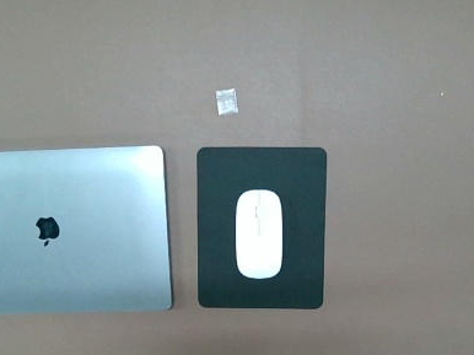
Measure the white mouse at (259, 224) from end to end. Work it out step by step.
Real span: about 11.4 cm
Opposite edges: (259, 189), (259, 278)
Span in the image = 278 - 189 = 89 px
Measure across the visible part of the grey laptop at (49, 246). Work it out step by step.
Real span: about 20.9 cm
Opposite edges: (46, 150), (52, 310)
Span in the image = sqrt((52 - 46)^2 + (310 - 150)^2) = 160 px
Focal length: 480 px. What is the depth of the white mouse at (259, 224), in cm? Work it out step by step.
Distance = focal length * real span / span in the image = 480 * 11.4 / 89 = 61.5 cm
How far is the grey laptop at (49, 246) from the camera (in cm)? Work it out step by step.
Distance = focal length * real span / span in the image = 480 * 20.9 / 160 = 62.7 cm
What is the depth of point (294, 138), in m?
0.596
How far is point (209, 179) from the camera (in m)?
0.605
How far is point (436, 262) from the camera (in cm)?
61.2
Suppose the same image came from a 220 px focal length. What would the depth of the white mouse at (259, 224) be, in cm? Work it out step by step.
Distance = focal length * real span / span in the image = 220 * 11.4 / 89 = 28.2 cm
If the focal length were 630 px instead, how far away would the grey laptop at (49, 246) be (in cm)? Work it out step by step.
Distance = focal length * real span / span in the image = 630 * 20.9 / 160 = 82.3 cm
